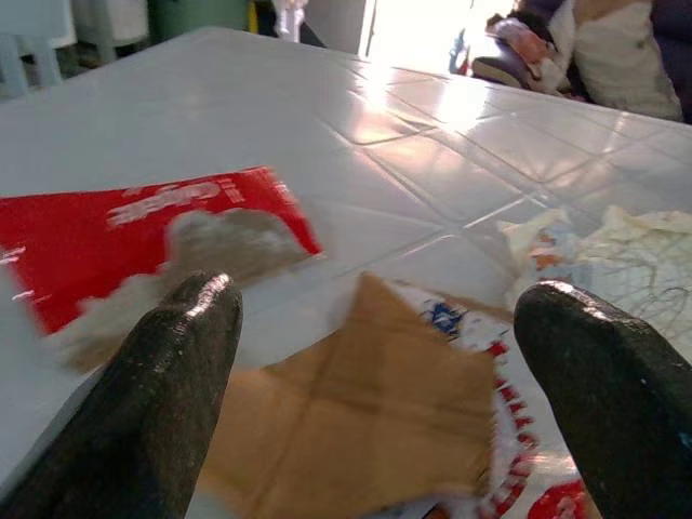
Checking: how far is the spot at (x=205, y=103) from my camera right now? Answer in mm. Its depth is about 373 mm.
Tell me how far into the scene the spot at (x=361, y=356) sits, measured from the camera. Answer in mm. Approximately 166 mm.
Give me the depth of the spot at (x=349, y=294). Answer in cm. Somewhere near 20.4 cm.
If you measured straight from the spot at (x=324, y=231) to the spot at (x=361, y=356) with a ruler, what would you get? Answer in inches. Just about 3.8 in.
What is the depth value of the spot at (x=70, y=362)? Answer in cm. 15.4 cm from the camera.
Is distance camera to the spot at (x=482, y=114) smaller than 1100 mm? yes
